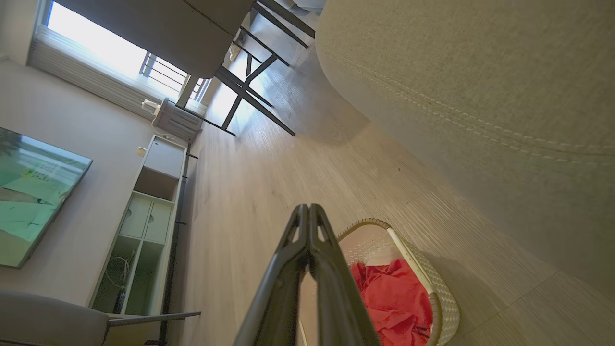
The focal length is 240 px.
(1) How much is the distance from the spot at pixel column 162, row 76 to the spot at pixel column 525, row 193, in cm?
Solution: distance from the spot at pixel column 162, row 76 to the spot at pixel column 525, row 193 is roughly 415.9 cm
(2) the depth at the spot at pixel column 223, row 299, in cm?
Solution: The distance from the camera to the spot at pixel column 223, row 299 is 109.7 cm.
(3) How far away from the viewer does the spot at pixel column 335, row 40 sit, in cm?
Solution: From the viewpoint of this photo, the spot at pixel column 335, row 40 is 35.0 cm away.
